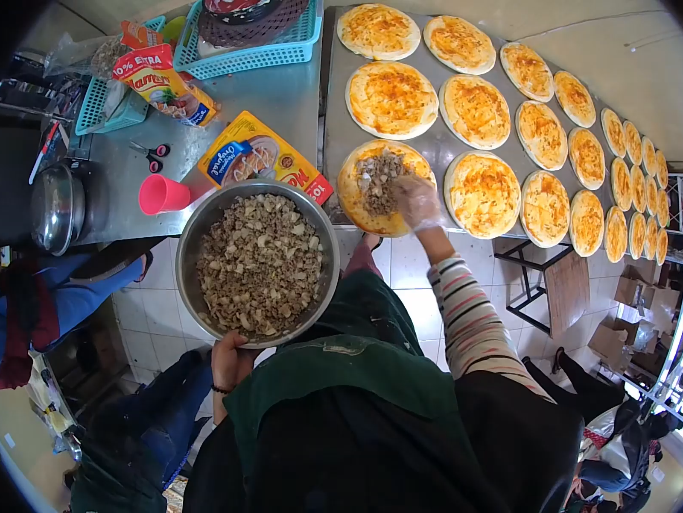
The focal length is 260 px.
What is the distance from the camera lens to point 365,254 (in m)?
1.017

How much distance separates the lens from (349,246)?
4.044ft

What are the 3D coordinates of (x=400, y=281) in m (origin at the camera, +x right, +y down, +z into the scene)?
(0.296, 0.125, 1.291)

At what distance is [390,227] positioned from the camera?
1.714 ft

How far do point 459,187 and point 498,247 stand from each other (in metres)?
0.949

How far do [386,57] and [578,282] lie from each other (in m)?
1.148

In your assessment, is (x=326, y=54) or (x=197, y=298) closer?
(x=197, y=298)

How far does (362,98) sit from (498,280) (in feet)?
3.989

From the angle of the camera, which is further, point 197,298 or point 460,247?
point 460,247

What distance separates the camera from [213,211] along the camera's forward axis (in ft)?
1.354

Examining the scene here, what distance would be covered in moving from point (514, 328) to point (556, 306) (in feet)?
1.737

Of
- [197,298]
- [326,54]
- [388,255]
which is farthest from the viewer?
[388,255]

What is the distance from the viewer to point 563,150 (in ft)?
1.617

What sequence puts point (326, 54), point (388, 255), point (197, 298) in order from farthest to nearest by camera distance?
point (388, 255) > point (326, 54) > point (197, 298)

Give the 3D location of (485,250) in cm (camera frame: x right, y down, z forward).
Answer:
(76.1, -3.6, 124.2)

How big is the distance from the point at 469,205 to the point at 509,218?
114 millimetres

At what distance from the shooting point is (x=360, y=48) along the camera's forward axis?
1.487 ft

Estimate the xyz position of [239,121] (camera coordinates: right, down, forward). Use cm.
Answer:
(-20.8, -27.0, 44.9)

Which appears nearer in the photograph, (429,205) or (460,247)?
(429,205)

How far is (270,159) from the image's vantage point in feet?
1.553

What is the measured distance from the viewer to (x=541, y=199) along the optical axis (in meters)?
0.509

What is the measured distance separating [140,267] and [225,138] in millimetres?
1121

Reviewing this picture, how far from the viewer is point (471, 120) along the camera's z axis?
1.606 ft
